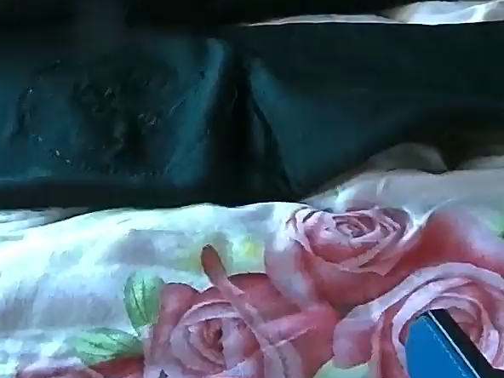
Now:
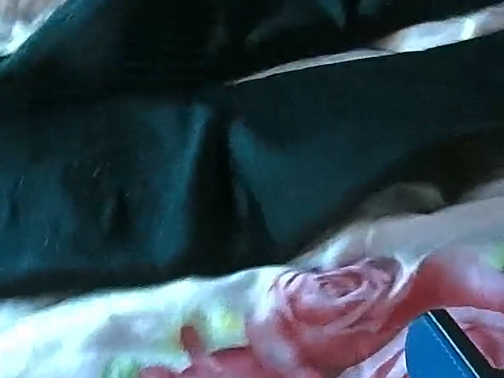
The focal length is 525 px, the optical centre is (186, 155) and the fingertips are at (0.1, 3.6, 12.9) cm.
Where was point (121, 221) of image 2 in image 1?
[133, 142]
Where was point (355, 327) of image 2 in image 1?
[367, 267]
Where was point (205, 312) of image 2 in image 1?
[227, 235]
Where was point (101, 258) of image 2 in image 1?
[114, 175]
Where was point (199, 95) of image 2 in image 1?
[216, 33]
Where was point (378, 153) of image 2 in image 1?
[390, 113]
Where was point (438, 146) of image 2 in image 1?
[445, 115]
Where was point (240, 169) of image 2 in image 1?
[259, 108]
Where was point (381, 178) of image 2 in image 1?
[392, 136]
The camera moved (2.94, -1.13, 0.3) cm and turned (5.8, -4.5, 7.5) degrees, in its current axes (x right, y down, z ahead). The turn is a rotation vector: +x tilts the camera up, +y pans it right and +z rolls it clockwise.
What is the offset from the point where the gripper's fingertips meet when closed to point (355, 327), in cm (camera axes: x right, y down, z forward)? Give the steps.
In image 1: (367, 267)
Lens distortion: noticeable, but triangulation still works here
Corrected for the turn = (367, 267) rotated by (-5.8, 4.5, -7.5) degrees = (437, 299)
Shift in x = 437 - 355 = 82 px
Pixels from centre = 437 - 186 = 251 px
Depth = (focal length · move right - pixels from centre · move ahead) / shift = (525 · 2.94 - 251 · 0.3) / 82 = (1543.5 - 75.3) / 82 = 1468.2 / 82 = 17.9 cm
Right of the camera ≈ 6.2 cm
Down from the camera ≈ 6.3 cm
From the fingertips = (right, down, depth) - fingertips = (6.2, 6.3, 17.9) - (0.1, 3.6, 12.9) = (6.1, 2.7, 5.0) cm
Is that point where the fingertips would close? no
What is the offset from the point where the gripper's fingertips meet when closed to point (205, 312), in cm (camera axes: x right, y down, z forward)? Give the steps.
In image 1: (227, 235)
Lens distortion: small
Corrected for the turn = (227, 235) rotated by (-5.8, 4.5, -7.5) degrees = (284, 282)
Shift in x = 284 - 205 = 79 px
Pixels from centre = 284 - 186 = 98 px
Depth = (focal length · move right - pixels from centre · move ahead) / shift = (525 · 2.94 - 98 · 0.3) / 79 = (1543.5 - 29.4) / 79 = 1514.1 / 79 = 19.2 cm
Right of the camera ≈ 0.7 cm
Down from the camera ≈ 5.9 cm
From the fingertips = (right, down, depth) - fingertips = (0.7, 5.9, 19.2) - (0.1, 3.6, 12.9) = (0.6, 2.3, 6.3) cm
Is that point where the fingertips would close? no
